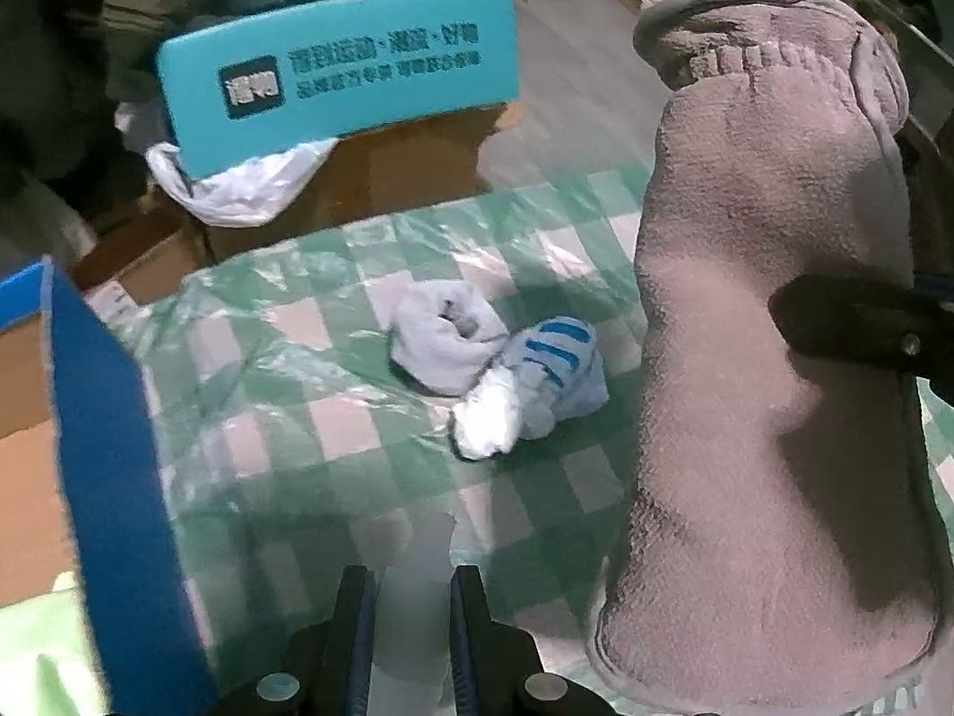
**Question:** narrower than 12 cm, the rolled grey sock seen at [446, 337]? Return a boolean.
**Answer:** True

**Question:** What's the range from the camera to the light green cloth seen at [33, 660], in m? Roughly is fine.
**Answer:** Looks like 0.19 m.

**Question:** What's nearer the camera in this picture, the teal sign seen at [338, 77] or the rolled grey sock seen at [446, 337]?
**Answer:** I'd say the rolled grey sock.

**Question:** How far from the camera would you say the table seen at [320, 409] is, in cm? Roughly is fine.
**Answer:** The camera is 29 cm from the table seen at [320, 409].

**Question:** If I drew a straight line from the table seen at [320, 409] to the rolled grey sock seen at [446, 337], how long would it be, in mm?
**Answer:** Approximately 76 mm.

